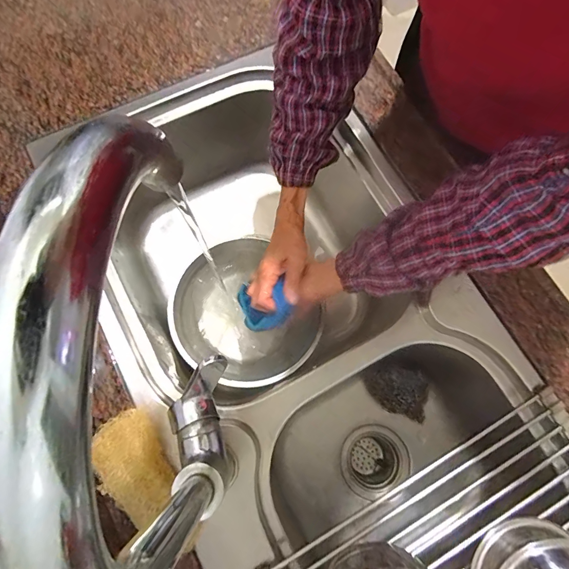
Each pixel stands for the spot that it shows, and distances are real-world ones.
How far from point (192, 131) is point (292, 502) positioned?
0.596m

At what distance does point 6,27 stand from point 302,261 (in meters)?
0.546

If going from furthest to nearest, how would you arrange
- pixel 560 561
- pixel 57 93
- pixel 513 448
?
pixel 57 93 > pixel 513 448 > pixel 560 561

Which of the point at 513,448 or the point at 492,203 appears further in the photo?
the point at 513,448

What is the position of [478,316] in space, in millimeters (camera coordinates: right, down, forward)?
(235, 38, 449)

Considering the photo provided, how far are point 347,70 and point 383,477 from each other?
59.4cm

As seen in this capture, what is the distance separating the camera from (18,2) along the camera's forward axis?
517mm

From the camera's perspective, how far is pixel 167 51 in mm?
518

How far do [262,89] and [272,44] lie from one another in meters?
0.060

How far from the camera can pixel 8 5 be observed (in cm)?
51.6

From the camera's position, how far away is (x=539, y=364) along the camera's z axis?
17.02 inches

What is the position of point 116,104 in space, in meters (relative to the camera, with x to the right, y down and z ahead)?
(-0.232, -0.249, 0.488)

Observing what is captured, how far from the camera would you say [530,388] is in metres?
0.425

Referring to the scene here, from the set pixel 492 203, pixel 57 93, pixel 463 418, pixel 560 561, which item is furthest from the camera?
pixel 463 418

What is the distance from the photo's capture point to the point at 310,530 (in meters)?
0.530

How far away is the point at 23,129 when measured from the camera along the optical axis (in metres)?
0.467

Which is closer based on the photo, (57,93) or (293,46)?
(293,46)

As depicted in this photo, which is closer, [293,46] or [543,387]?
[293,46]

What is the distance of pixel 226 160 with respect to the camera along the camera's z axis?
634 mm

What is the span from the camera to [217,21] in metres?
0.535

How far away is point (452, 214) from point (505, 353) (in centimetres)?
20.0

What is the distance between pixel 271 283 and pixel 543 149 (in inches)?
11.74

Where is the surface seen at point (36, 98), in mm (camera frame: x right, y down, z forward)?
(-341, -256, 482)
